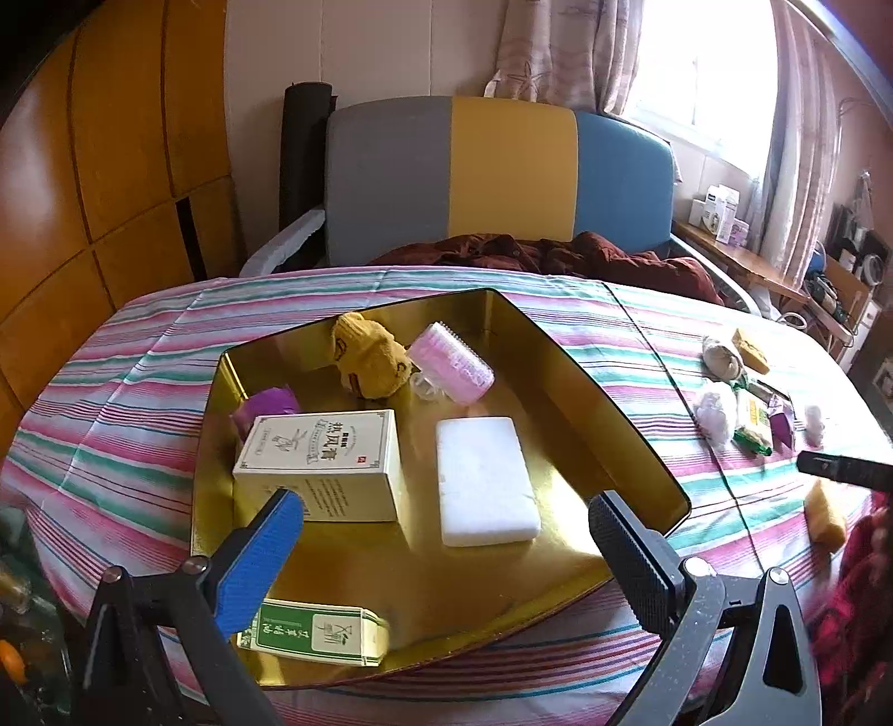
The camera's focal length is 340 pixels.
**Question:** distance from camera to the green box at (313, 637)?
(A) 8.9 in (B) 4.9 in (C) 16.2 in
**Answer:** B

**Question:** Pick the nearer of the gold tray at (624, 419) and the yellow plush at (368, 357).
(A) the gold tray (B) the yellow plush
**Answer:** A

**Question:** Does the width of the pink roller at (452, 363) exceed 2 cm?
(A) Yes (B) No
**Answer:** A

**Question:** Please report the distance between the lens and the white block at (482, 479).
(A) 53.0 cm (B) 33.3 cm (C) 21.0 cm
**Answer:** C

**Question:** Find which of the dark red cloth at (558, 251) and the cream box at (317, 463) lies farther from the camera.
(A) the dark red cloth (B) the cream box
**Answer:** A

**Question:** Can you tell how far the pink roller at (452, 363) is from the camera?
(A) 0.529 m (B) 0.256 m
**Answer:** B

